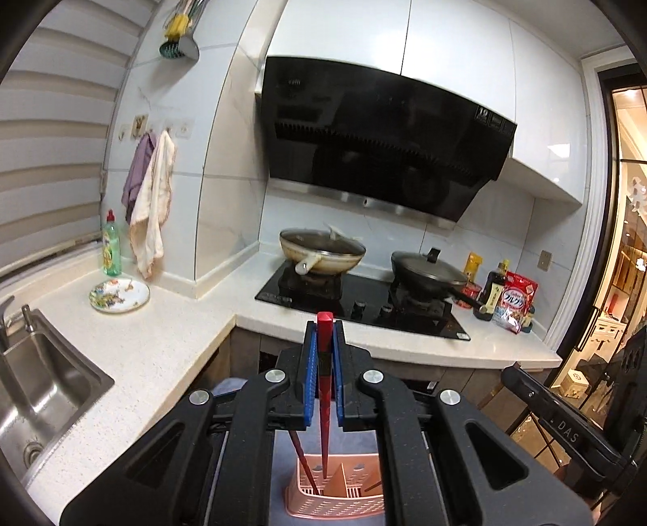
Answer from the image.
The scene depth at the L-shaped white counter seen at (162,344) is 44.7cm.
The range from the camera to the dark red chopstick seen at (303,465) is 21.9cm.
A string stretched from the dark red chopstick seen at (303,465) to the green bottle seen at (111,251) would measure 82.6cm.
From point (423,196) to the patterned plate seen at (119,295) it is 116.5cm.
Compared with the green bottle seen at (111,251), point (423,196) is farther from the lens by 37.7cm.
Between point (184,413) and the patterned plate seen at (119,295), the one that comes first in depth is point (184,413).
